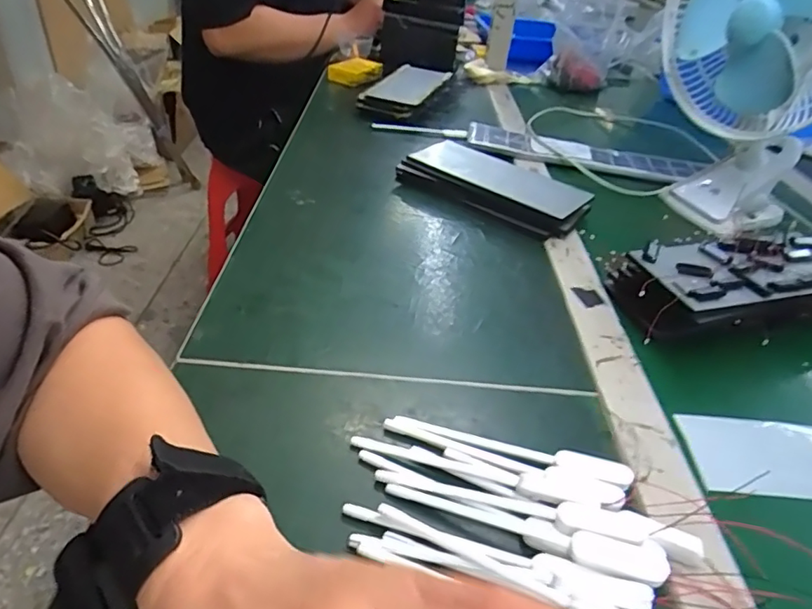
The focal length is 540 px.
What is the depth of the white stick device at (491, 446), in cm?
33.2
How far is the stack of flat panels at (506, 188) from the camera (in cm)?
61.6
